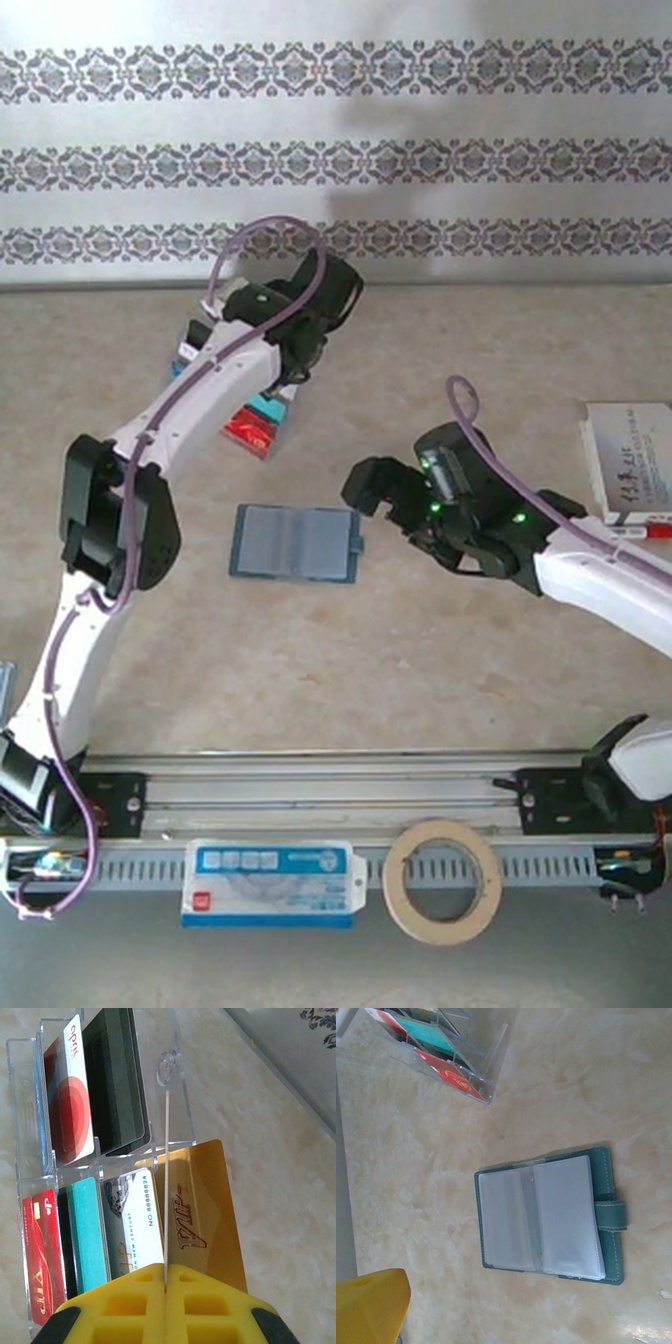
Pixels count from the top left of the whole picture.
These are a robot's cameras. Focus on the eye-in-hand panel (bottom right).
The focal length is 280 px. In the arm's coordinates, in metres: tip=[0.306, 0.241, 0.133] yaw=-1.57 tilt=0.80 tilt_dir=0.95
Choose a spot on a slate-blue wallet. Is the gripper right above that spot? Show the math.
Slate-blue wallet: at (550, 1215)
Going straight down, the gripper lands at: (660, 1227)
Error right in the image ~ -0.084 m
Error up in the image ~ 0.002 m
Image right, in the arm's axes = (cos(yaw), sin(yaw)) = (cos(-1.57), sin(-1.57)) = (0.001, -1.000)
Image up, in the arm's axes = (-sin(yaw), cos(yaw)) = (1.000, 0.001)
Move = error right * image right + error up * image up = -0.084 * (0.001, -1.000) + 0.002 * (1.000, 0.001) = (0.002, 0.084) m
Target = tip + move = (0.306, 0.241) + (0.002, 0.084) = (0.308, 0.325) m
Distance to move = sqrt(0.002**2 + 0.084**2) = 0.084 m
Lined up (within 0.02 m)? 0.084 >= 0.02, so no
